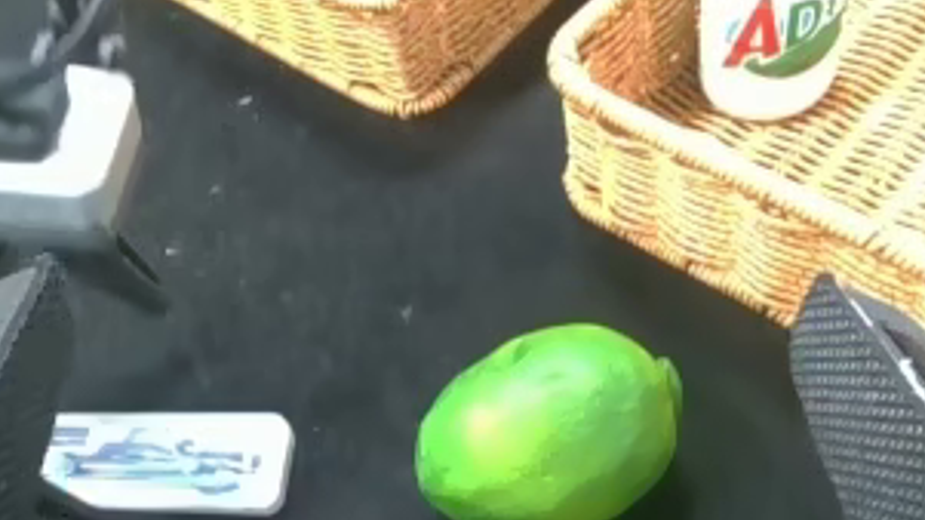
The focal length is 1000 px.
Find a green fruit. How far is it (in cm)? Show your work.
Location: (551, 423)
Opposite edges: (439, 510), (664, 360)
Span in pixels = √((664 − 439)² + (510 − 360)²) = 270 px
Physical span ≈ 8.2 cm
Depth = focal length × physical span ÷ span in pixels = 1000 × 8.2 ÷ 270 = 30.4 cm
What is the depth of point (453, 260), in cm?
40.3
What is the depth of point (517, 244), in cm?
39.8
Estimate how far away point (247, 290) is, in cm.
42.4
